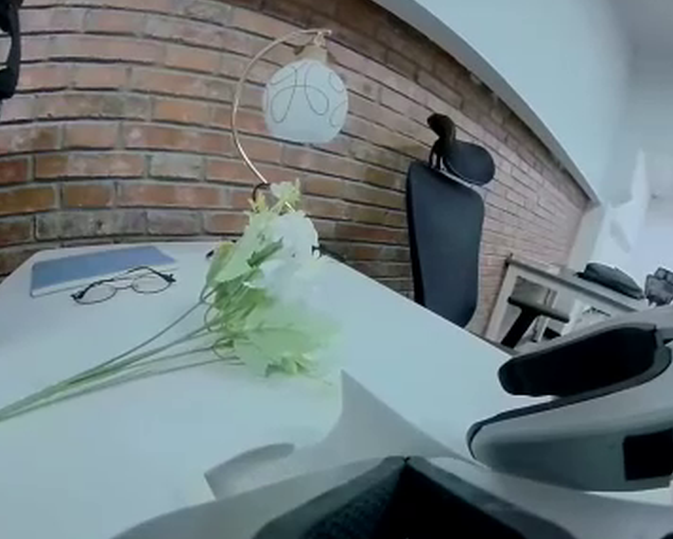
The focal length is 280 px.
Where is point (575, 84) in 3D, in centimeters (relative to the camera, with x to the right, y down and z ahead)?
(115.4, -104.6, 106.1)

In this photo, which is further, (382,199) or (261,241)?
(382,199)

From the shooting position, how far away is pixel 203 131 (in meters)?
0.600

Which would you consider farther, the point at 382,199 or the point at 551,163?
the point at 551,163

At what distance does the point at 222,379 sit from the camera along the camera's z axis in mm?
206

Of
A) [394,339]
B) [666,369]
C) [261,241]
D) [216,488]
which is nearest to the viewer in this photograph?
[666,369]

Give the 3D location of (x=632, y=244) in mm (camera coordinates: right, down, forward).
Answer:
(4901, -669, 3274)

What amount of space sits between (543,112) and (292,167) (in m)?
1.096

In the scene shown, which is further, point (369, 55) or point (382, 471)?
point (369, 55)

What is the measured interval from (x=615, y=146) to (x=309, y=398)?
120.24 inches

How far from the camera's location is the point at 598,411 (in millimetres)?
58

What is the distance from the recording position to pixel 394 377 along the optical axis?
0.232 meters

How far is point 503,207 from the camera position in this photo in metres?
1.256

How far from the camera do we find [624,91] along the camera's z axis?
1516 mm

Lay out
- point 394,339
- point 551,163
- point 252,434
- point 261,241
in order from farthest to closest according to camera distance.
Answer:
point 551,163
point 394,339
point 261,241
point 252,434

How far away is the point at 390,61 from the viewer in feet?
2.456

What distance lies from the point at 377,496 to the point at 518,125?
5.023 ft

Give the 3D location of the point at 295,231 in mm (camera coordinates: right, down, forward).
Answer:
(-34, -32, 247)

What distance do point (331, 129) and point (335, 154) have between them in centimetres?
35.3

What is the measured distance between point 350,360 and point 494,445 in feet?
0.589

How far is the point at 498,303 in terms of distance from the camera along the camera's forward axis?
1.466m

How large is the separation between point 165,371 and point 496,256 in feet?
4.961

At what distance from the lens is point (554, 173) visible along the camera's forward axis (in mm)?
1444
